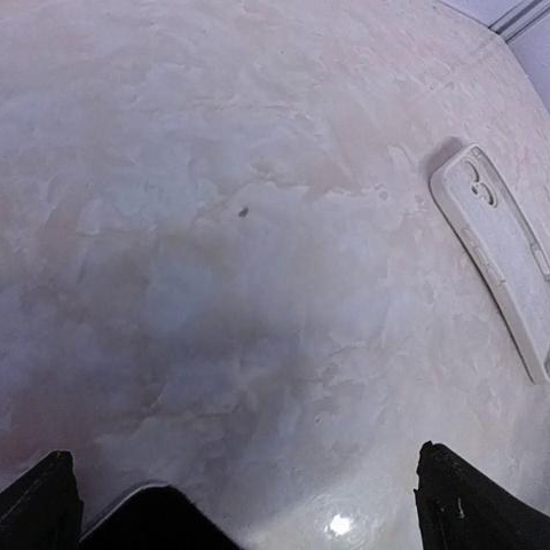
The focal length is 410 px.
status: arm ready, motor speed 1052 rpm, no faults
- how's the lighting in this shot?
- it's a bit dim and uneven, with a bright glare spot near the bottom.
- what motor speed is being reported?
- 1052 rpm
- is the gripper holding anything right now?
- no, there's nothing between the gripper's fingers.
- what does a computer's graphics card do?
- it handles rendering images and video so they can be shown on a screen.
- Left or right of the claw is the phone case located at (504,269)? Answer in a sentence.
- Aligning the TCP with the phone case located at (504,269) requires a shift to the right.
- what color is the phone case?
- it's an off-white, pale cream color.
